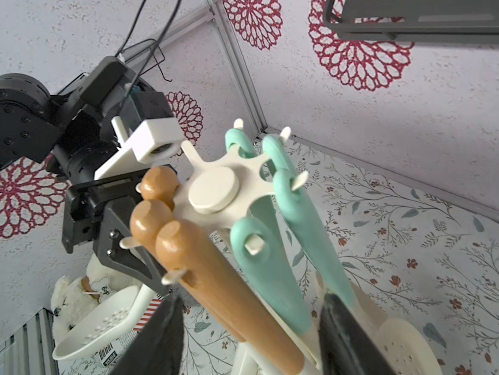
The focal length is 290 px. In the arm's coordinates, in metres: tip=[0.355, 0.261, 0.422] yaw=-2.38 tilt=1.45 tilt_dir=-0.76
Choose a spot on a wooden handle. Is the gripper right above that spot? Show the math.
Wooden handle: at (160, 183)
Spot straight below the gripper: below the image
Error right in the image ≈ -0.053 m
Error up in the image ≈ 0.074 m
Image right, in the arm's axes = (cos(yaw), sin(yaw)) = (cos(-2.38), sin(-2.38)) = (-0.724, -0.690)
Image up, in the arm's axes = (-sin(yaw), cos(yaw)) = (0.690, -0.724)
Move = error right * image right + error up * image up = -0.053 * (-0.724, -0.690) + 0.074 * (0.690, -0.724) = (0.089, -0.017) m
New position = tip + move = (0.355, 0.261) + (0.089, -0.017) = (0.444, 0.244) m
Distance to move = sqrt(0.089^2 + (-0.017)^2) = 0.091 m
Lined up (within 0.02 m)? 0.091 >= 0.02, so no
